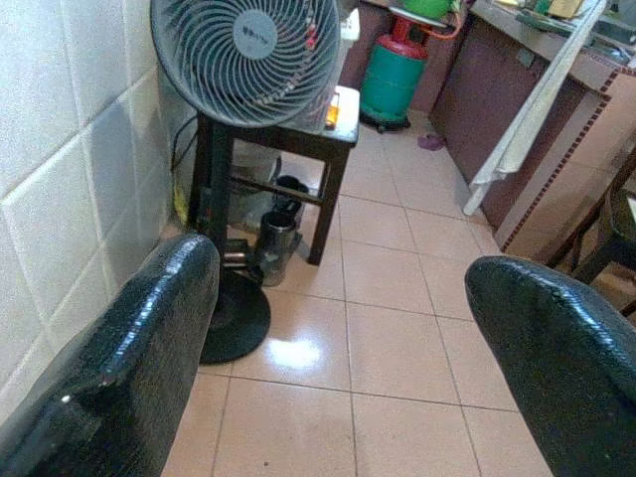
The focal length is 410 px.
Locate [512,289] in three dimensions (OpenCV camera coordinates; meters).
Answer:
(0.040, 0.011, 0.086)

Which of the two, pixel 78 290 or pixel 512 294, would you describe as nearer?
pixel 512 294

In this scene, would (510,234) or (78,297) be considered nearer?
(78,297)

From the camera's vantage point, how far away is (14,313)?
19.72 inches

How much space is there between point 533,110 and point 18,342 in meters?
1.488

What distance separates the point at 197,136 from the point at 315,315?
0.529 metres

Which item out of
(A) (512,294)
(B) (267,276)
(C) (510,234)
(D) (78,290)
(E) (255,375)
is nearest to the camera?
(A) (512,294)

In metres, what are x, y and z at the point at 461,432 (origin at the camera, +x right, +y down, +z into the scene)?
(0.312, 0.438, 0.906)

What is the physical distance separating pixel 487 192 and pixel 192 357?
172.1 cm

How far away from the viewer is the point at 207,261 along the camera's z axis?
0.304ft

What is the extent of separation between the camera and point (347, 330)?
103.7 centimetres

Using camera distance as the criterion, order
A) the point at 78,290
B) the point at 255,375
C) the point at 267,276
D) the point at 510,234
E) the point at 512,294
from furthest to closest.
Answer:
the point at 510,234, the point at 267,276, the point at 255,375, the point at 78,290, the point at 512,294

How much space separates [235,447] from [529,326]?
83.3cm

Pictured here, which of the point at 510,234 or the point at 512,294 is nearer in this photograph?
the point at 512,294

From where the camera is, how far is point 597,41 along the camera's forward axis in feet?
4.074

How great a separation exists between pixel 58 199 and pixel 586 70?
4.637ft

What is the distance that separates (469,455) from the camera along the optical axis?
34.35 inches

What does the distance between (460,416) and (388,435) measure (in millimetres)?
190

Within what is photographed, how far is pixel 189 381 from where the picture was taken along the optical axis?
84mm

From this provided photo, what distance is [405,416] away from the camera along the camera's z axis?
0.906m

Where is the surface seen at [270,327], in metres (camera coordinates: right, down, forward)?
(-0.125, 0.220, 0.989)

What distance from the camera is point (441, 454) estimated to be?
86.1 cm

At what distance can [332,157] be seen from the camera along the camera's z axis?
972 millimetres
